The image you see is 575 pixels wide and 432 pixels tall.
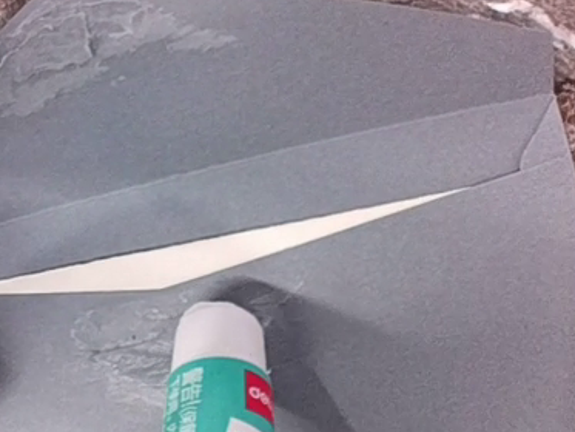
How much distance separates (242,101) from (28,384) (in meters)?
0.104

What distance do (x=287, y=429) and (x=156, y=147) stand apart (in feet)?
0.267

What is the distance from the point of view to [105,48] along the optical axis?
0.141 meters

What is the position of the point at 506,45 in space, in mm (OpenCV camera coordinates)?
(58, -44, 125)

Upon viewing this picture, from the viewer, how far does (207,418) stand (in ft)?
0.300

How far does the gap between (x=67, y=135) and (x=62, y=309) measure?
5.0 cm

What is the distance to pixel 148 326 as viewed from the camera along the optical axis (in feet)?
0.441

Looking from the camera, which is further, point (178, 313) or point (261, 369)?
point (178, 313)

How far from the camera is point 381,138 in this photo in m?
0.129

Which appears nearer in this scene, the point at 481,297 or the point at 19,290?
the point at 481,297

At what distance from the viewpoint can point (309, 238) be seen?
12.9 centimetres

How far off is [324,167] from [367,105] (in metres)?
0.019

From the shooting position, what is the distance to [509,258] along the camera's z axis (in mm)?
121

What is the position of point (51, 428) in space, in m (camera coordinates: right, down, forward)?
(-0.069, 0.063, 0.137)

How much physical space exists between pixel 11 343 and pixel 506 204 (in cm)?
14.4

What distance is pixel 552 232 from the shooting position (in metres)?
0.119

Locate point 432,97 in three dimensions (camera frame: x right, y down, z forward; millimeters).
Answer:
(37, -29, 127)

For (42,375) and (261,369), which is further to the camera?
(42,375)

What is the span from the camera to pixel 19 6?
0.502 feet

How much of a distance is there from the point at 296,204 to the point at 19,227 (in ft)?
0.275

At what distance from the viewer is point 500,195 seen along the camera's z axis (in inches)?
4.82
